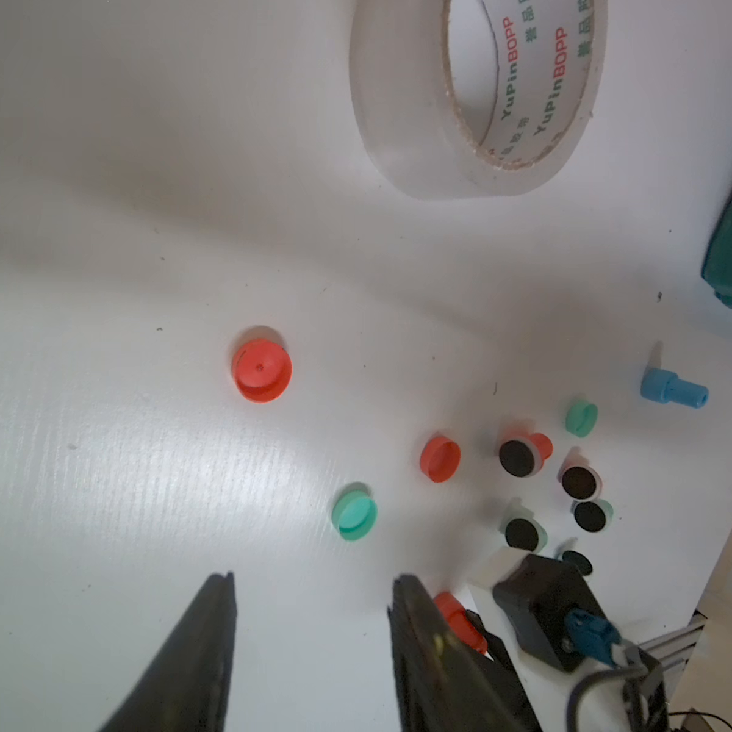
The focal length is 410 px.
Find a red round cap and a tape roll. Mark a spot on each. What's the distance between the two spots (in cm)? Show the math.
Red round cap: pixel (261, 367), depth ≈ 18.4 cm
Tape roll: pixel (440, 158), depth ≈ 15.5 cm
Gap across the image ≈ 10.3 cm
Depth gap = 18.4 - 15.5 = 2.9 cm
Distance = √(gap across the image² + depth gap²) = √(10.3² + 2.9²) = 10.7 cm
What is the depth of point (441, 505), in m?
0.268
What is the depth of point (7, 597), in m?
0.163
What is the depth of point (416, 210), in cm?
20.2
